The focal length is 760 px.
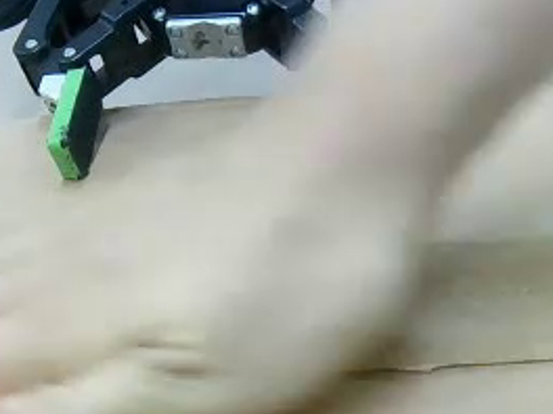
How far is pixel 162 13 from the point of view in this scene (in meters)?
0.305

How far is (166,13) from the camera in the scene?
306 millimetres

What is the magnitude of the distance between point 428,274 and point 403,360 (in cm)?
3.7

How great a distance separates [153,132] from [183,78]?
10.52 inches

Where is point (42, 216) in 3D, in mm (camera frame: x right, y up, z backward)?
(-85, -2, -267)

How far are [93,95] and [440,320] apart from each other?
6.37 inches

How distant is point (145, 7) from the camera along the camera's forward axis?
0.974ft

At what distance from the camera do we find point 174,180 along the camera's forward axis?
277 mm

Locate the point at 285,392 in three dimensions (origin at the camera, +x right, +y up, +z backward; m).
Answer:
(0.002, -0.043, -0.173)

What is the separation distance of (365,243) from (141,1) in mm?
167

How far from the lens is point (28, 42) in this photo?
0.980ft

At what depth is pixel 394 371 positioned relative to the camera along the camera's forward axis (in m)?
0.199

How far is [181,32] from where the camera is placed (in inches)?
11.89

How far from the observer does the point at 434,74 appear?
7.07 inches

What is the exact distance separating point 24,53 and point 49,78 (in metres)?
0.017

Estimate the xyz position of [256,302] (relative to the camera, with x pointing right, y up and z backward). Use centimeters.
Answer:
(-0.4, -2.2, -17.1)

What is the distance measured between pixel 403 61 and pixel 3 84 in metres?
0.485

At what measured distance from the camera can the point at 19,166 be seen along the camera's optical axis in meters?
0.294
